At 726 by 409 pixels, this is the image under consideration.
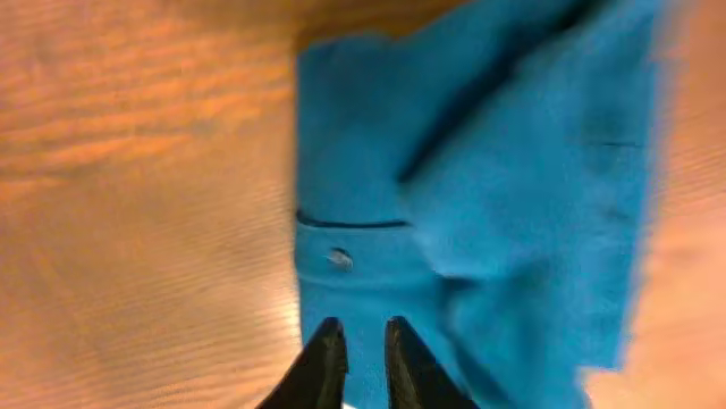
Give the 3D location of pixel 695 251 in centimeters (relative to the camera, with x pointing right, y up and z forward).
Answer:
(23.2, -3.3, 25.6)

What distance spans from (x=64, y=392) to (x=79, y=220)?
13.0 centimetres

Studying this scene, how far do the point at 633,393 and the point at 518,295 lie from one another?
12.9cm

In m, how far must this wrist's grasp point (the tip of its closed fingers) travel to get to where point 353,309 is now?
0.165

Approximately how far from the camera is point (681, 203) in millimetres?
248

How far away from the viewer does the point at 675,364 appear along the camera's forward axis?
0.905 feet

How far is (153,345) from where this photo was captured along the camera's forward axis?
255mm

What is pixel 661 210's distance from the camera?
24.9 centimetres

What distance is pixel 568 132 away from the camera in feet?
0.764

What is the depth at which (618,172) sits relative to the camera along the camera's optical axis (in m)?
0.241

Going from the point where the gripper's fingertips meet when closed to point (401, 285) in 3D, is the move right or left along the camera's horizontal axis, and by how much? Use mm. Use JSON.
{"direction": "right", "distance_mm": 25}

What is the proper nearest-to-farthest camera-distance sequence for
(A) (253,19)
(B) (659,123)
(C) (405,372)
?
(C) (405,372)
(A) (253,19)
(B) (659,123)

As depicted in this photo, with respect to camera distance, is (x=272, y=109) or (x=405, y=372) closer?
(x=405, y=372)

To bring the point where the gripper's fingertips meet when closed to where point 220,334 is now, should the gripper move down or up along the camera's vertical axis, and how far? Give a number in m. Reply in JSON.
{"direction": "down", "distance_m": 0.056}

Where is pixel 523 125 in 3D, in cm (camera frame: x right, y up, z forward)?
(9.8, 5.0, 22.9)

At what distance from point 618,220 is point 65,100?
36.1 cm

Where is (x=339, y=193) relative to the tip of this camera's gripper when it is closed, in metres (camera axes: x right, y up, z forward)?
(-0.016, 0.041, 0.141)

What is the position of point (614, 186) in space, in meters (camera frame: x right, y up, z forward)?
(0.165, 0.012, 0.243)

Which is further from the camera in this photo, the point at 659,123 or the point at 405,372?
the point at 659,123

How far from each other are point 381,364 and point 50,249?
0.764ft

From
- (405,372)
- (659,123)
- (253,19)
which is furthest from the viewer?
(659,123)

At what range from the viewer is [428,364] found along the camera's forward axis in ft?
0.221

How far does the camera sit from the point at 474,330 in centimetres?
26.2

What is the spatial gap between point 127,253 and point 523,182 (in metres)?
0.263

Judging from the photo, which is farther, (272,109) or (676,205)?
(676,205)

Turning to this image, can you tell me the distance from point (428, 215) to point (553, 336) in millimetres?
132

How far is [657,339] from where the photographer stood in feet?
0.888
